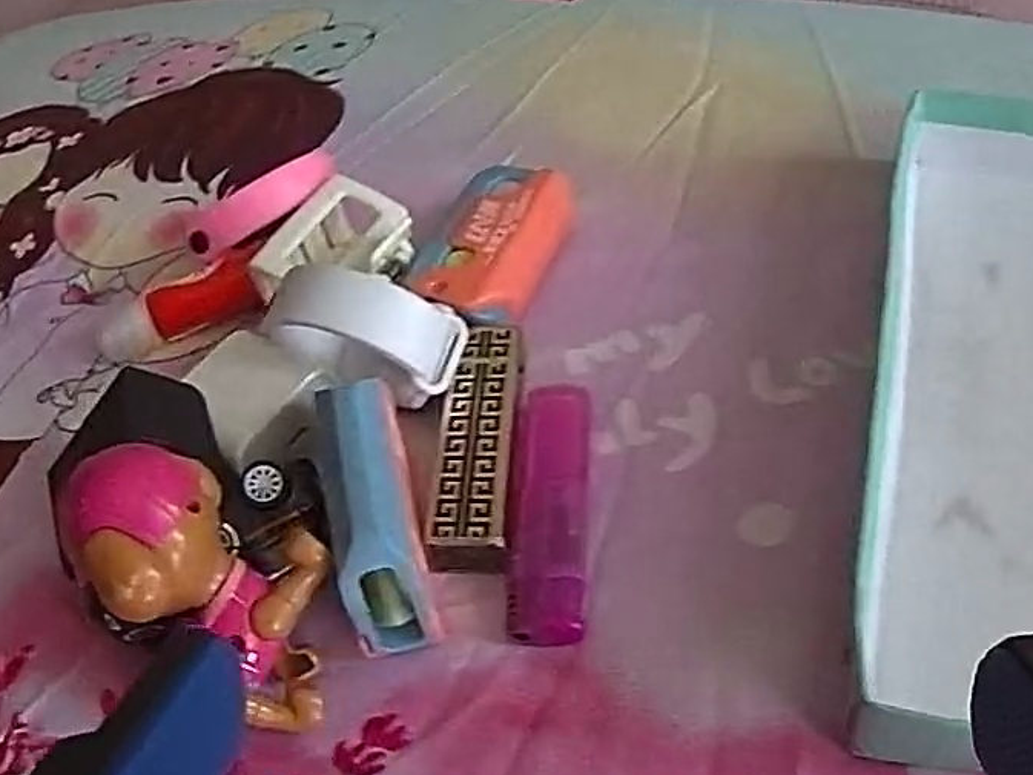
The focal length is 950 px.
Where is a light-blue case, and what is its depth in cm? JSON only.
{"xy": [375, 514], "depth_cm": 21.1}
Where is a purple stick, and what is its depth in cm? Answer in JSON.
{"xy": [550, 514], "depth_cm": 24.3}
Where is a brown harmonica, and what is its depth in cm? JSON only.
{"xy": [475, 464], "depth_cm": 25.1}
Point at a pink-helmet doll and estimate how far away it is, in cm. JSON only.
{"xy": [175, 568], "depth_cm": 18.8}
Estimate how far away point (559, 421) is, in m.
0.265
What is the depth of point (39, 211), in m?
0.379
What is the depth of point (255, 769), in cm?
20.2
